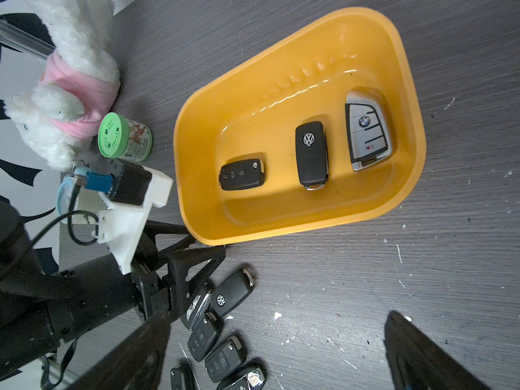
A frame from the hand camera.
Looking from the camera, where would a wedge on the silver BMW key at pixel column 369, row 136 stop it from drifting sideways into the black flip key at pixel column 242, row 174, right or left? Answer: Left.
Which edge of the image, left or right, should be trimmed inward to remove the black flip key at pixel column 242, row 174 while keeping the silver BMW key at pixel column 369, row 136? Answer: Left.
